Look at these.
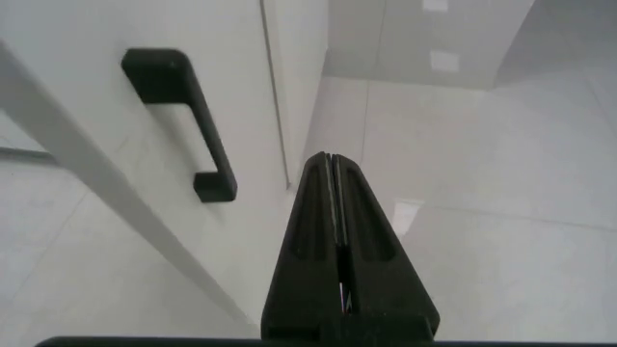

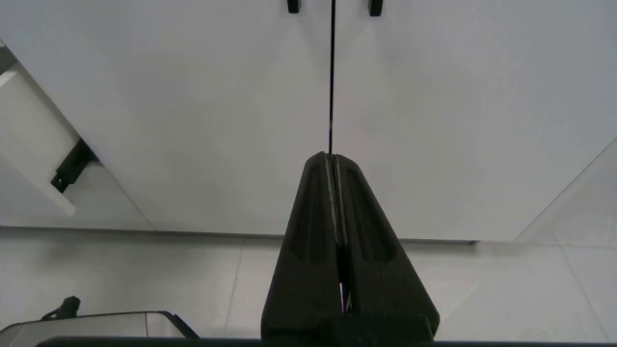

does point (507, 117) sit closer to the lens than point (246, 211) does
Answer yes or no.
yes
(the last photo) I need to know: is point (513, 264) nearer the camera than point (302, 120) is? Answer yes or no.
no
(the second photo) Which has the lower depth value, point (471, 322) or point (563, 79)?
point (563, 79)
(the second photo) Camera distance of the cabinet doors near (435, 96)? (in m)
0.382
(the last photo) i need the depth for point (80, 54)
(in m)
0.343
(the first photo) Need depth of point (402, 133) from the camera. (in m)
0.982
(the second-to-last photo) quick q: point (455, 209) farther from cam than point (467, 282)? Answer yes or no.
yes
